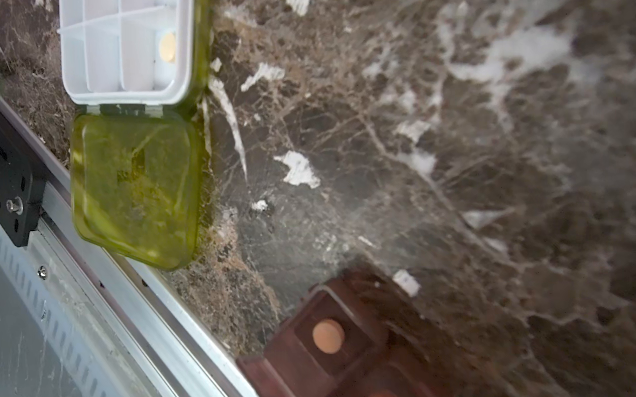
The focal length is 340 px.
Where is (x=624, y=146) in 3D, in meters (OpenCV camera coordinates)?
(0.072, -0.011, 0.101)

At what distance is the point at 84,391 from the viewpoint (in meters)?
0.20

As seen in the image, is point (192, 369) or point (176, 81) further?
point (192, 369)

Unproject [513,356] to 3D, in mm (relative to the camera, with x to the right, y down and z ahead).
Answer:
(57, 45, 111)

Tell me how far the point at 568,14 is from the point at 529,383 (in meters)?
0.09

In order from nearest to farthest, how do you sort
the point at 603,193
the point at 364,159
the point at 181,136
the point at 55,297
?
the point at 603,193
the point at 364,159
the point at 181,136
the point at 55,297

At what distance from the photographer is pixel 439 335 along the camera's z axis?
11.9 centimetres

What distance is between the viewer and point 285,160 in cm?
13.6

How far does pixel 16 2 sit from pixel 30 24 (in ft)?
0.08

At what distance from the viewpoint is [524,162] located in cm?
10.8

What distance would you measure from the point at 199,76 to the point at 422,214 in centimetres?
10.2

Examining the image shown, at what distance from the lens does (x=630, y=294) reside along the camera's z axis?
0.333 ft

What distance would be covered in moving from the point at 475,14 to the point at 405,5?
20 millimetres

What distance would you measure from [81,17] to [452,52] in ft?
0.54

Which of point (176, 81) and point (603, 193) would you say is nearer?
point (603, 193)

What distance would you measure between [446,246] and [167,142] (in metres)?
0.13

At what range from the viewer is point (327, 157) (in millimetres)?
129

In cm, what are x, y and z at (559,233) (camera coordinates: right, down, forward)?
(6.3, 1.0, 10.6)

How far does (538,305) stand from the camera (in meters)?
0.11

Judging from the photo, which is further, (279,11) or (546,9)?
(279,11)

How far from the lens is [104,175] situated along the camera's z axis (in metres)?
0.18

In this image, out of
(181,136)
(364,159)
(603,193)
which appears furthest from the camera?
(181,136)

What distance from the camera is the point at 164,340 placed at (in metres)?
0.17
